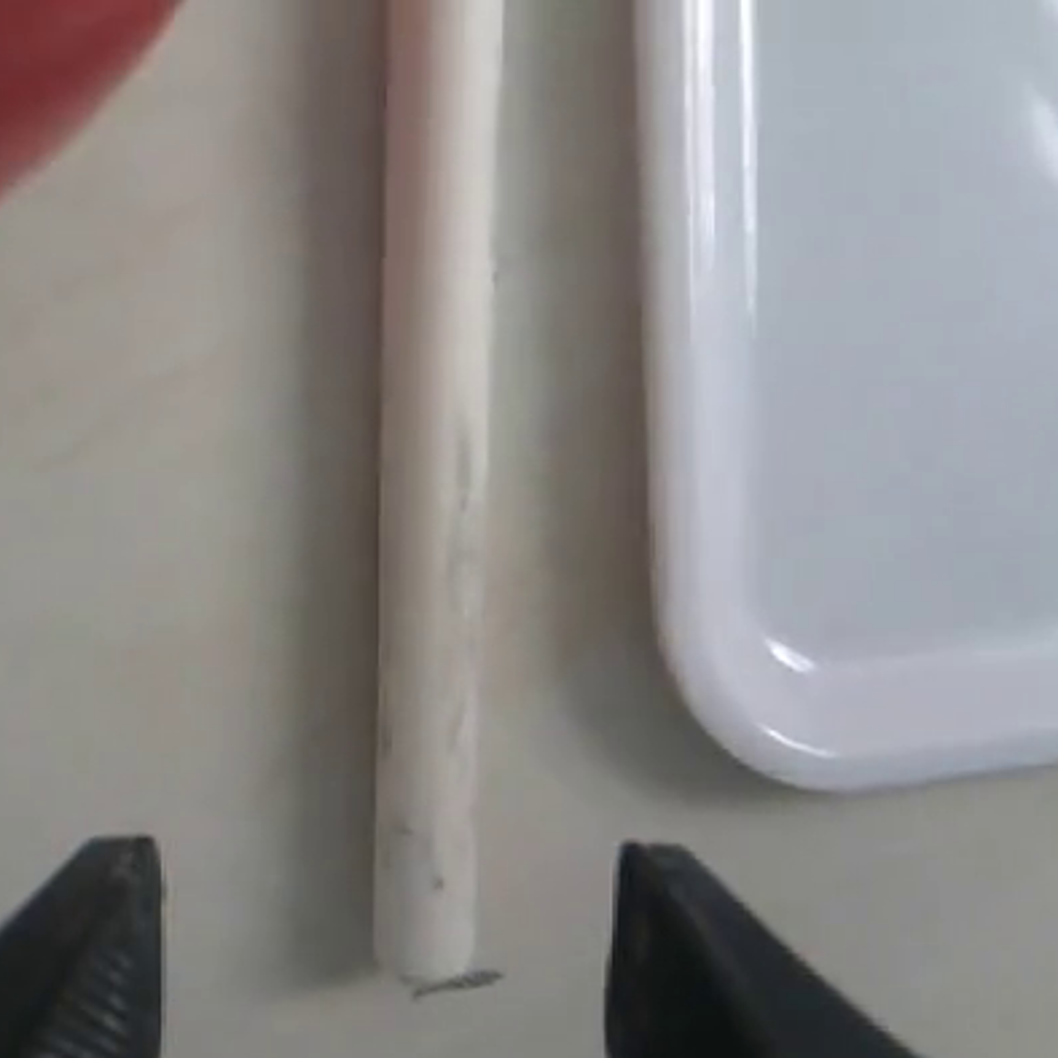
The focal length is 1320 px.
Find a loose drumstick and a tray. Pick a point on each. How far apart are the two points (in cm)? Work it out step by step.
Loose drumstick: at (436, 484), depth ≈ 17.6 cm
Tray: at (986, 353), depth ≈ 18.7 cm
Difference across the image ≈ 8.0 cm
Depth difference = 18.7 - 17.6 = 1.1 cm
Total distance = √(difference across the image² + depth difference²) = √(8.0² + 1.1²) = 8.1 cm
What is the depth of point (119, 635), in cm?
17.7
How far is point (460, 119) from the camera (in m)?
0.166
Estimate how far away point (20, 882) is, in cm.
18.3
